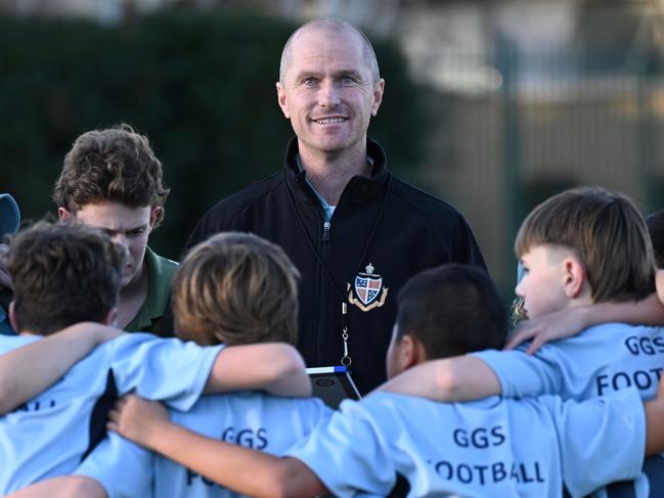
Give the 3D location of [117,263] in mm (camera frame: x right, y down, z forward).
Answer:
(-558, 37, 6184)

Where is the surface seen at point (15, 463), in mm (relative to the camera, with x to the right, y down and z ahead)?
(-758, 515, 5707)

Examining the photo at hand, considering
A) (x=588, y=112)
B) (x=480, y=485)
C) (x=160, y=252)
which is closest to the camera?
(x=480, y=485)

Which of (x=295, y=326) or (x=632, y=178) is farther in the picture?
(x=632, y=178)

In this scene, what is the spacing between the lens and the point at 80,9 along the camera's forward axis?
28.4 m

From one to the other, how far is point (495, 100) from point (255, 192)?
19662mm

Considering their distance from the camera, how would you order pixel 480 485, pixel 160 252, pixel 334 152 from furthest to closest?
pixel 160 252, pixel 334 152, pixel 480 485

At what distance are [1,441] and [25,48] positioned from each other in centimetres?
1473

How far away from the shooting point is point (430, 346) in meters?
6.01

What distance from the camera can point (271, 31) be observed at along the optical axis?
2355cm

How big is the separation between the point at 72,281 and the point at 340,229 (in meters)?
2.44

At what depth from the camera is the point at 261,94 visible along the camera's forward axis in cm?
2327

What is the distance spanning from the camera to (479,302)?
6.06 metres

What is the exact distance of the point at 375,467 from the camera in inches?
224

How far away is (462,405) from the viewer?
5879 mm

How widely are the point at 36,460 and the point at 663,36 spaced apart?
115 feet

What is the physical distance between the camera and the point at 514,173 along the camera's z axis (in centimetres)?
2711

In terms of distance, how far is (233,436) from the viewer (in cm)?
580

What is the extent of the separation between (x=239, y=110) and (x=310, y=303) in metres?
14.9

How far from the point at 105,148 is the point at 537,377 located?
257 centimetres

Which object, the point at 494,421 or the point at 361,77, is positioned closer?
the point at 494,421

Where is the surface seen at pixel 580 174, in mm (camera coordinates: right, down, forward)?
(3109, -934, 29766)
